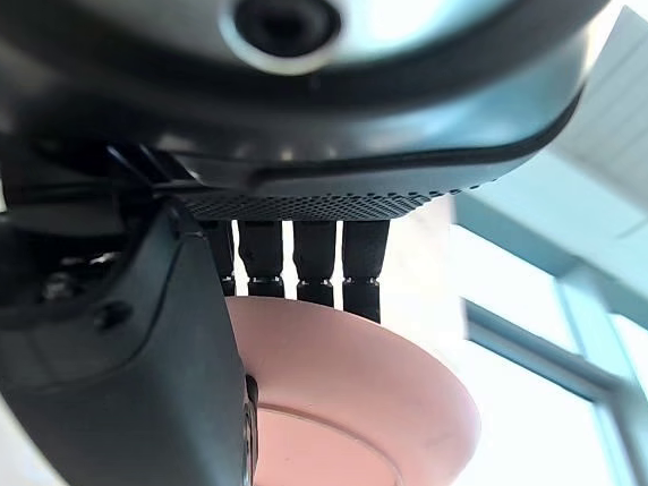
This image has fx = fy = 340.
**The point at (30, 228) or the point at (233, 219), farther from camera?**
point at (233, 219)

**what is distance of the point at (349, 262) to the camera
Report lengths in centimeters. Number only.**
14

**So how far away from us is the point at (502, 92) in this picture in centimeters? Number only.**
5

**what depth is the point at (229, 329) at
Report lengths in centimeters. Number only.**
7

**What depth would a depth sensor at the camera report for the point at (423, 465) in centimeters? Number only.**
12

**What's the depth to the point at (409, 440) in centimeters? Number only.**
12

